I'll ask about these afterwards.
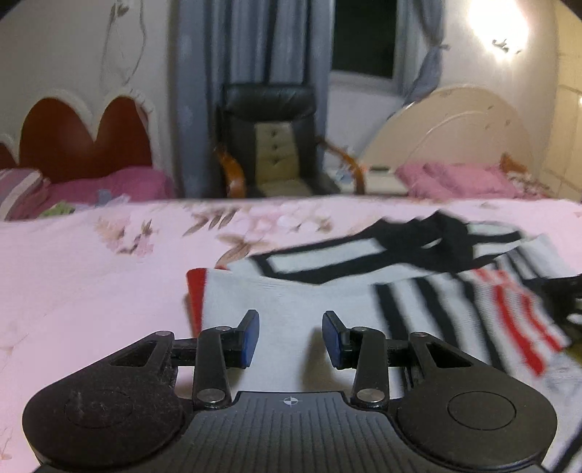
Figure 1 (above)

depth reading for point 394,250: 246mm.
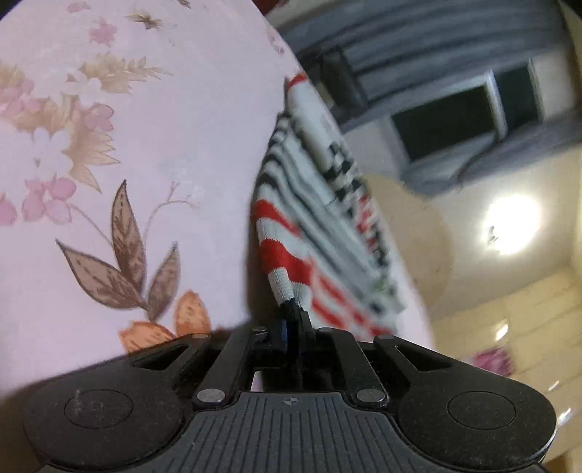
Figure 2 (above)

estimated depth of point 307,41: 1207mm.
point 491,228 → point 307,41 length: 2112mm.
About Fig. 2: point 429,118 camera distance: 1556mm.
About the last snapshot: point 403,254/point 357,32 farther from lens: Point 403,254.
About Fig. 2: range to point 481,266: 2260mm.
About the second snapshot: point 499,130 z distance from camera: 1432mm.
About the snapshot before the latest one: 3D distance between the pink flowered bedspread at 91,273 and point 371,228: 276mm.
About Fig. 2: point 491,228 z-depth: 1947mm.
